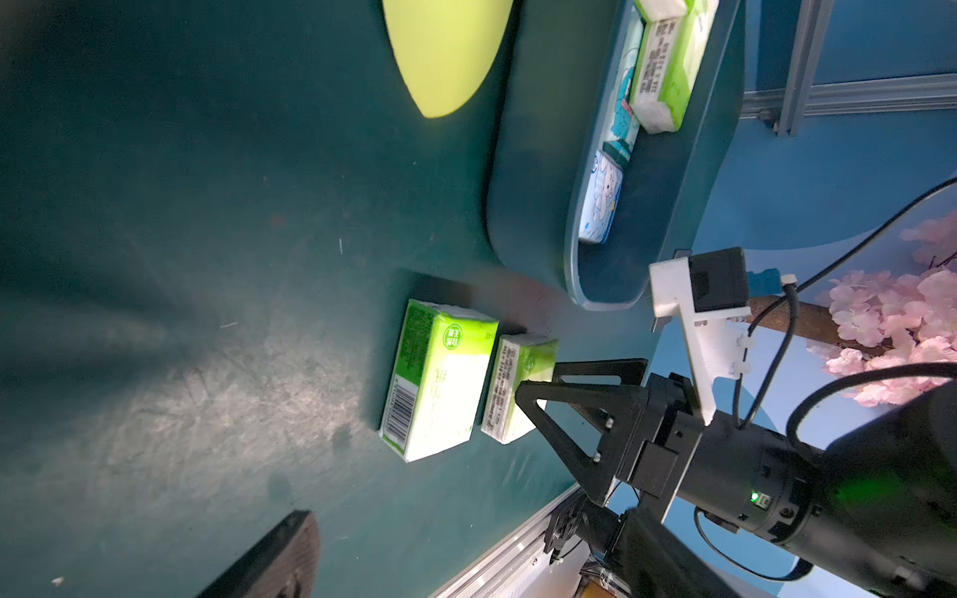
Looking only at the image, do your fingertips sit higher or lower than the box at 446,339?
lower

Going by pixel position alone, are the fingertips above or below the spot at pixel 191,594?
above

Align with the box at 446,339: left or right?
left

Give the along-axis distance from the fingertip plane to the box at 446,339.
roughly 8.1 centimeters

